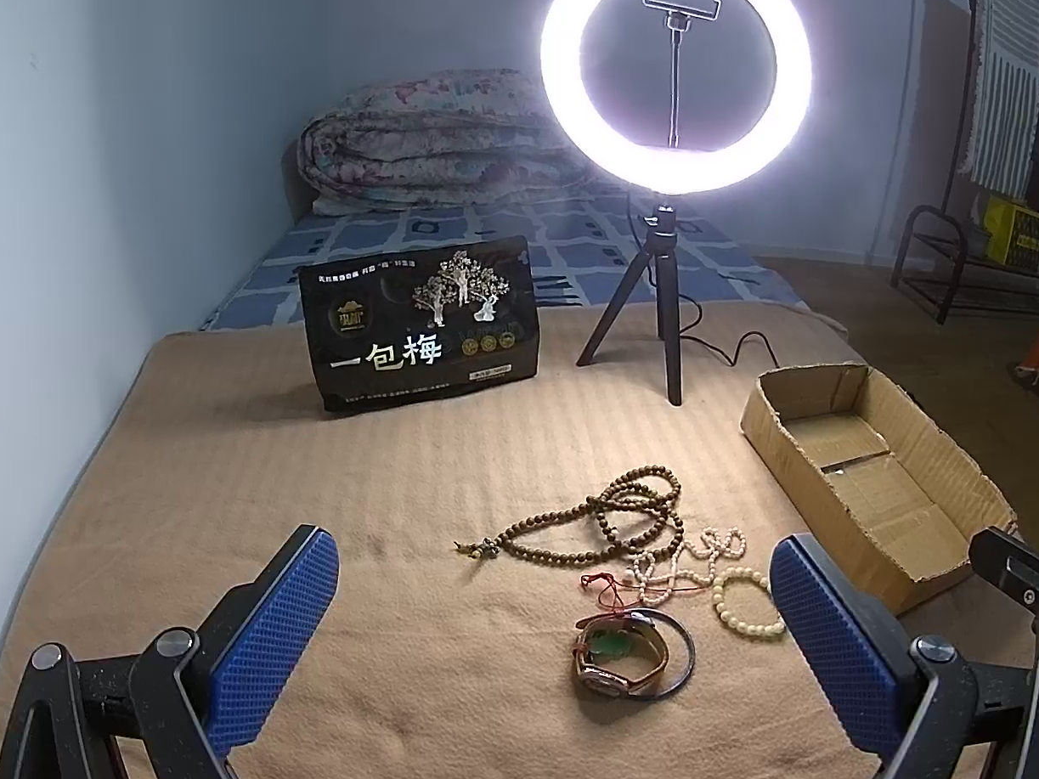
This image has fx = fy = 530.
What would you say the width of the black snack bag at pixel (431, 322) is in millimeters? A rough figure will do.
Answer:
Roughly 149 mm.
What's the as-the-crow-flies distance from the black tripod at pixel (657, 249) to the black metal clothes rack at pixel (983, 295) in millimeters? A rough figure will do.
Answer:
Roughly 2349 mm.
